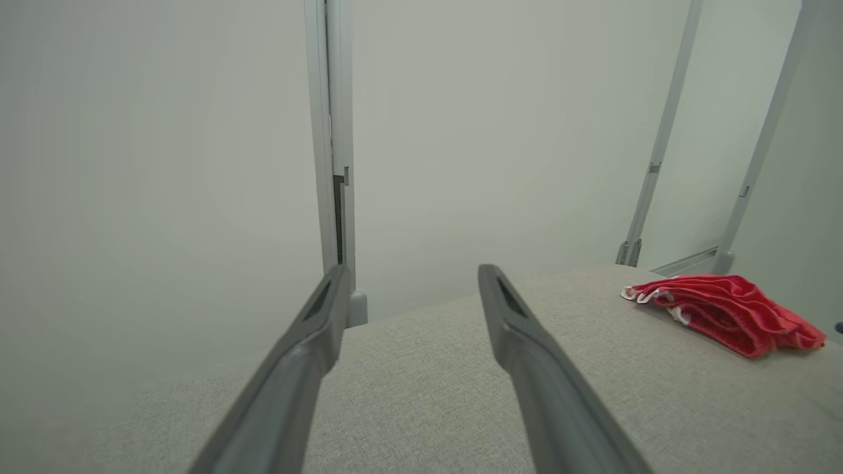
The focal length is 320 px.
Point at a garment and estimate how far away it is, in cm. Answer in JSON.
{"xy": [721, 313], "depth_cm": 35.2}
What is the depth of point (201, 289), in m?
0.552
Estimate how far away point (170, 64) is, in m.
0.429
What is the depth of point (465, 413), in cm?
25.6
